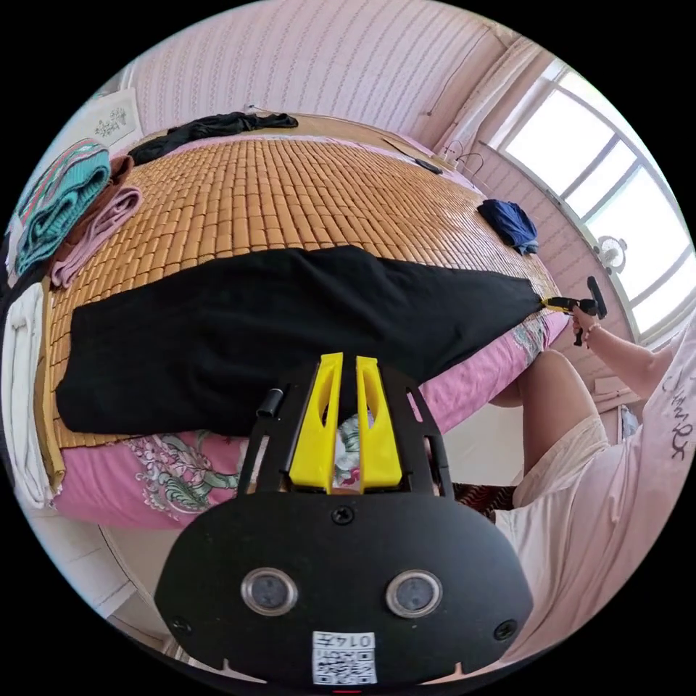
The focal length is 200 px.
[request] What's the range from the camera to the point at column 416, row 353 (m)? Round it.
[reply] 0.28 metres.
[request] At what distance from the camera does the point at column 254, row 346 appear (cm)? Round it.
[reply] 21 centimetres.
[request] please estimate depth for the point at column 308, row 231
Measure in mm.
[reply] 311 millimetres.
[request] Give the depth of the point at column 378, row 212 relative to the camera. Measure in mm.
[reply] 415 millimetres.
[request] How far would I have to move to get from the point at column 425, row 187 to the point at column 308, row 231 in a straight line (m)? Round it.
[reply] 0.67 metres.
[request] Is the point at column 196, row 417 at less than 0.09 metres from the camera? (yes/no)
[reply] No.
